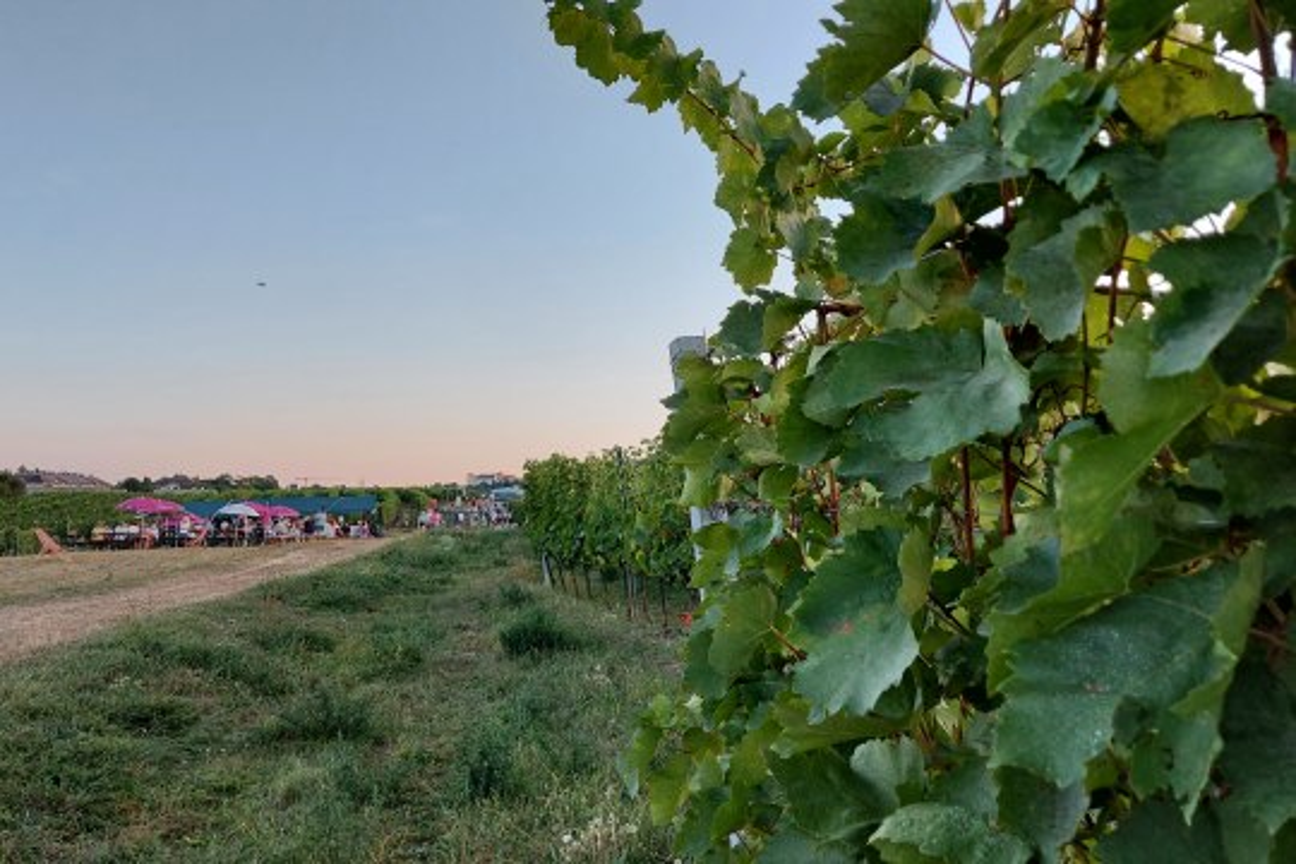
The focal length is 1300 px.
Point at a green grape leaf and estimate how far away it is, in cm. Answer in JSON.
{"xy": [1126, 673], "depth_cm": 62.8}
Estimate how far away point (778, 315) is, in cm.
70.3
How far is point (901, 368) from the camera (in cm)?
65.4
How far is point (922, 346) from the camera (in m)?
0.654
